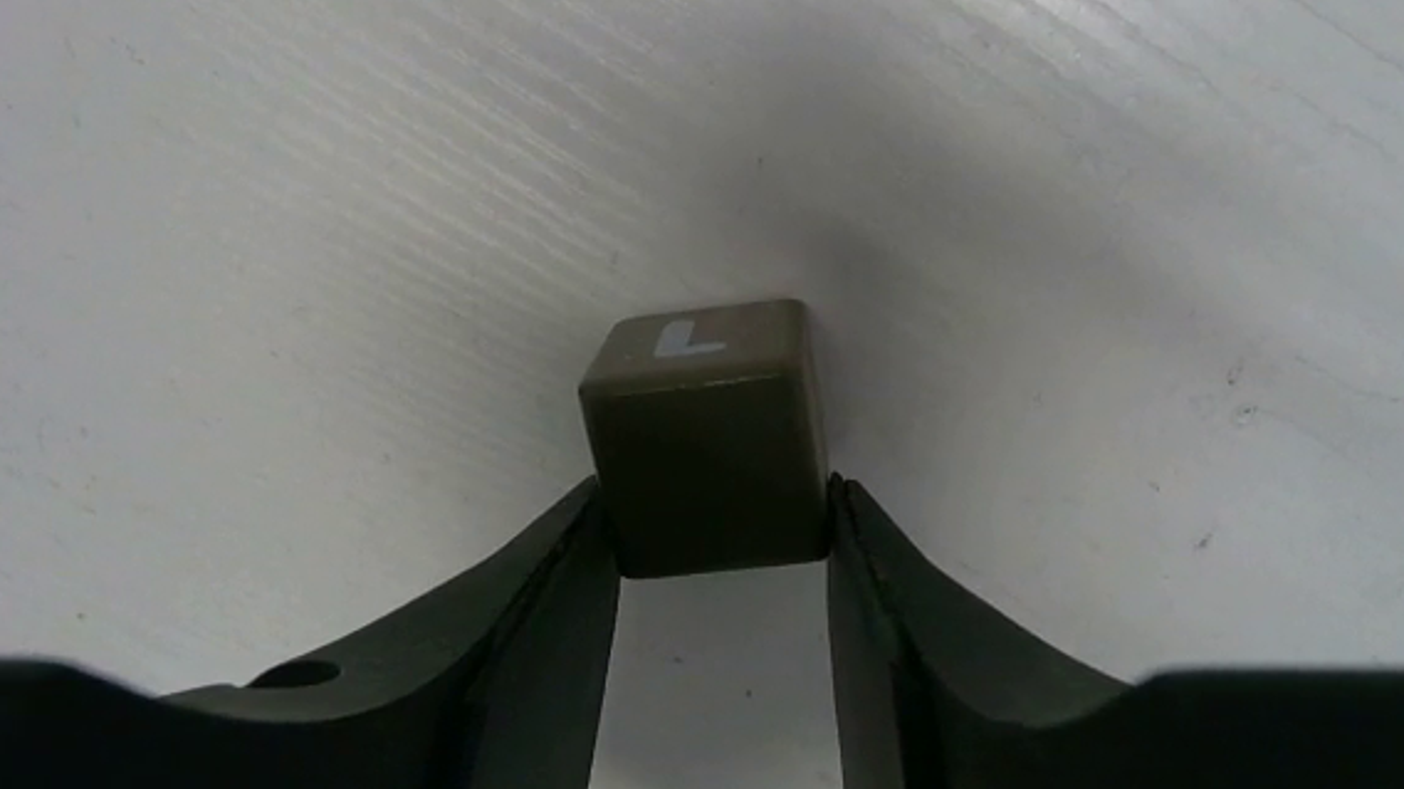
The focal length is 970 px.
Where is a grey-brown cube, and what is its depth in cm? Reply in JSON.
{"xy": [700, 401], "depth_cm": 12.1}
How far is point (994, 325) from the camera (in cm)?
14.5
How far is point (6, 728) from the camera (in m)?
0.033
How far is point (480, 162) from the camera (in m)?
0.141
